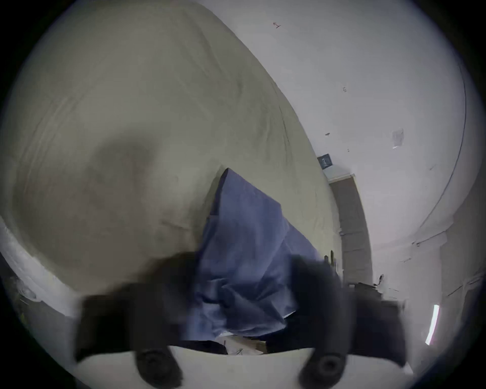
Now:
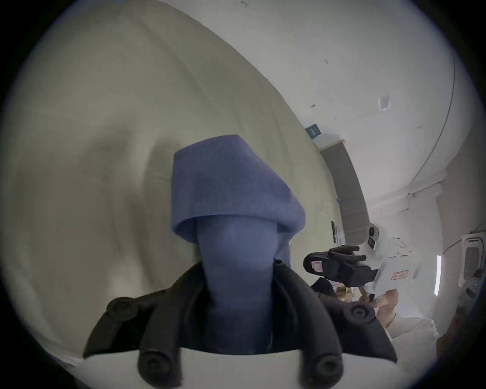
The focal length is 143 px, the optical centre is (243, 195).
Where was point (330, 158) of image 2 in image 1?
[338, 191]
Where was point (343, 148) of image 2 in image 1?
[353, 184]
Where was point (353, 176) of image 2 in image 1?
[360, 211]
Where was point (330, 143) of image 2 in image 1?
[340, 177]
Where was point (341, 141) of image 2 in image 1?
[351, 176]
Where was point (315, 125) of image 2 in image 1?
[327, 155]
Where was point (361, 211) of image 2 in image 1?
[364, 248]
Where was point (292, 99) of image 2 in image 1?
[307, 123]
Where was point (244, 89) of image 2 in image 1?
[251, 78]
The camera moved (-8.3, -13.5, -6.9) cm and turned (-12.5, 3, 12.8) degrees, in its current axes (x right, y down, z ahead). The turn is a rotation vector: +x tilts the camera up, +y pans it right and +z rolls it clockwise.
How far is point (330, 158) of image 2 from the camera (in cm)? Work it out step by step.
Match in image 1: (338, 191)
Lens distortion: too large to triangulate
Depth by eye: about 136.7 cm
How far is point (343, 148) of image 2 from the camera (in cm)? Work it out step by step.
Match in image 1: (353, 184)
Lens distortion: too large to triangulate
Depth by eye: about 128.7 cm
